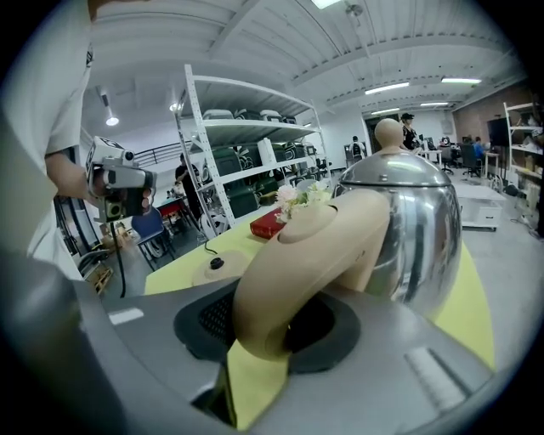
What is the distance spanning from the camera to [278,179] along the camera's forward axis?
1542mm

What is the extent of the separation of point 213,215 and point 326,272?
5.648ft

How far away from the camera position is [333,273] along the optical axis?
0.066 metres

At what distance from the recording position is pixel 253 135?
136.5 cm

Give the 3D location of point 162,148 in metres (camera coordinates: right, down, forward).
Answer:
(-5.220, -3.208, 4.857)

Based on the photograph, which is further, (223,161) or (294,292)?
(223,161)

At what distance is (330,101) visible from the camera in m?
3.253

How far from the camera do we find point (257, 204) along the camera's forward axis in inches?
47.21

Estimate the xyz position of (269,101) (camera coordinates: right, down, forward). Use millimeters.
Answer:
(8, -1415, 1326)

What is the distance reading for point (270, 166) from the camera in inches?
44.84

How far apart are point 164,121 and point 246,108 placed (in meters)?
6.330

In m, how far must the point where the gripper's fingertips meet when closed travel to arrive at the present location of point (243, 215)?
1.065

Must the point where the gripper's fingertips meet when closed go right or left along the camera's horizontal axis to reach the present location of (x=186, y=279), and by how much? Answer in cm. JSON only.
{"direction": "left", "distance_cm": 25.2}

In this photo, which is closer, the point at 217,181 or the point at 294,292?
the point at 294,292

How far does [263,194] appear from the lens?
4.426 feet

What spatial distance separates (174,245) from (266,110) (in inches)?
99.86

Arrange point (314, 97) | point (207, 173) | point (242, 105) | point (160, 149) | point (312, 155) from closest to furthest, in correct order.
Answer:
point (207, 173)
point (242, 105)
point (312, 155)
point (314, 97)
point (160, 149)

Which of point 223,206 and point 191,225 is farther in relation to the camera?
point 191,225

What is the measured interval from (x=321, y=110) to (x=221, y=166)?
4.415m

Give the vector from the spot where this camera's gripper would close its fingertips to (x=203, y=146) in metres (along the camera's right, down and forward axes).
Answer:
(-0.429, -0.498, 0.641)

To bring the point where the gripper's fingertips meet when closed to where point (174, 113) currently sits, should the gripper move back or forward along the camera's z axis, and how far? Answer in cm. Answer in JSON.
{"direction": "forward", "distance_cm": 85.9}

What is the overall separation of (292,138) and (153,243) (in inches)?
111.06

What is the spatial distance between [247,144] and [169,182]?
20.876 ft

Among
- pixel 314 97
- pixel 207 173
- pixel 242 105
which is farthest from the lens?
pixel 314 97

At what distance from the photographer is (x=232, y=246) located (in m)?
0.447

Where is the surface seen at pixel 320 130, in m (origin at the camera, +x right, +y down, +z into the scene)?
(0.873, -1.408, 1.877)

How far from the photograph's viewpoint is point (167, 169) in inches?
208.63
